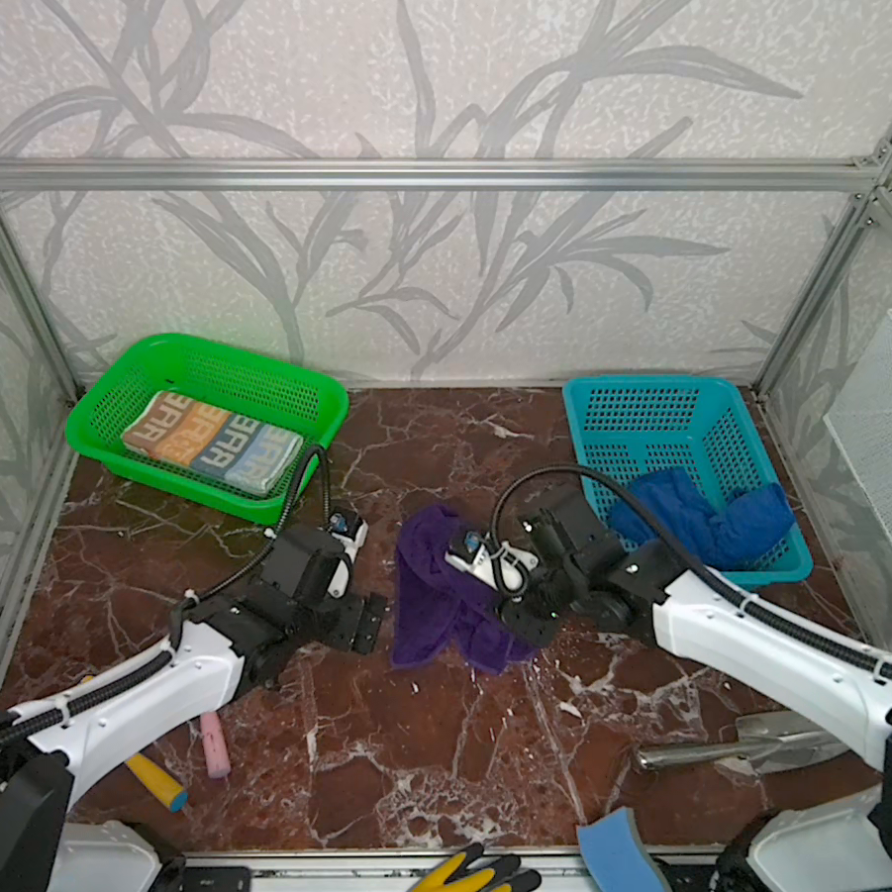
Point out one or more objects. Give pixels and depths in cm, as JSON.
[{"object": "blue sponge", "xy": [635, 889], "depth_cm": 72.7}]
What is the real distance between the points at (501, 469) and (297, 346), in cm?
39.7
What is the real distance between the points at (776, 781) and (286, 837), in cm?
56.4
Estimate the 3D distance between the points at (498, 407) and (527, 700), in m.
0.501
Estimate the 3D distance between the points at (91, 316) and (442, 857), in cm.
92.6
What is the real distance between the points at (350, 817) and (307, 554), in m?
0.352
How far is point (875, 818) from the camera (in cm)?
46.8
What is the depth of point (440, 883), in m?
0.758
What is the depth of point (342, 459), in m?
1.146
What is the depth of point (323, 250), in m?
1.085
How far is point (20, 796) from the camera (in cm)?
42.0
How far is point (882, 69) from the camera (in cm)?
88.6
